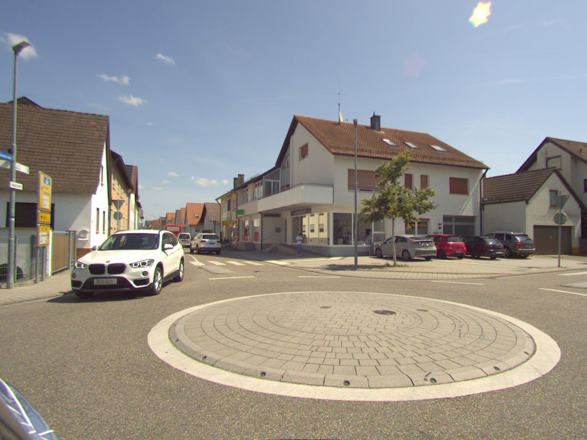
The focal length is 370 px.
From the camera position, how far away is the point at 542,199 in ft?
83.8

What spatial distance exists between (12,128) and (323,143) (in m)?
17.2

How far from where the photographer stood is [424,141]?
3186cm

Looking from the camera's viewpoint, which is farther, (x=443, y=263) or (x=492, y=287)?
(x=443, y=263)

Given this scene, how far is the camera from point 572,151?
30091mm

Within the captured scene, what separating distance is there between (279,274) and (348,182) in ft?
39.8

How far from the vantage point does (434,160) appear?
2654 centimetres

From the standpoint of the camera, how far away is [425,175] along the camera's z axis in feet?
87.2

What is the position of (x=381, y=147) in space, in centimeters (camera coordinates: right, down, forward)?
(654, -520, 2686)

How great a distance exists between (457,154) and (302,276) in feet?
72.0

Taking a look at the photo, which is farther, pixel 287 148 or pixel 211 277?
pixel 287 148

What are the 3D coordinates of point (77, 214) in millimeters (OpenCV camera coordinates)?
(-10198, -262, 17717)

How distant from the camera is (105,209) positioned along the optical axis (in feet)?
76.5

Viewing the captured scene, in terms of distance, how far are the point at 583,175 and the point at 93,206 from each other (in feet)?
119

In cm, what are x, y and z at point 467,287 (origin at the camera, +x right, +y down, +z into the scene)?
(496, 188, 1027)

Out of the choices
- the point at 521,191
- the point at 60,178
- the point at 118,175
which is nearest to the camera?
the point at 60,178

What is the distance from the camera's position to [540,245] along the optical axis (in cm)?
2559

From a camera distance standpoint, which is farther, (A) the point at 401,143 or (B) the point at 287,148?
(B) the point at 287,148

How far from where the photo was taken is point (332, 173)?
24252 millimetres

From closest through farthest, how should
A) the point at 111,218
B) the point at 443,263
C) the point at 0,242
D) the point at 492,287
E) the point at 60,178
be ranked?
the point at 492,287
the point at 0,242
the point at 60,178
the point at 443,263
the point at 111,218

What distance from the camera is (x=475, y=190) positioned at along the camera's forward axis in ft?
92.4

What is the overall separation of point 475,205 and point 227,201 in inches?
1173

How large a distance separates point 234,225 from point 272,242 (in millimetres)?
14701
